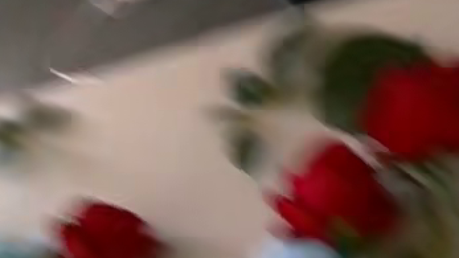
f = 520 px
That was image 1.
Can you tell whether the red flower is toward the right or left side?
left
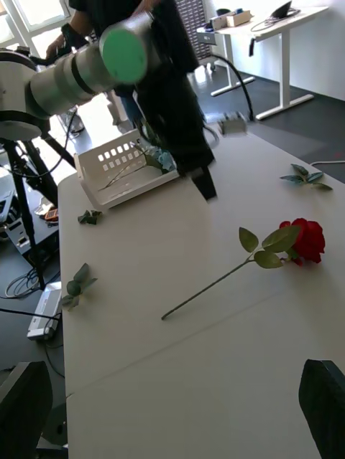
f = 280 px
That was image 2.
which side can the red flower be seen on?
right
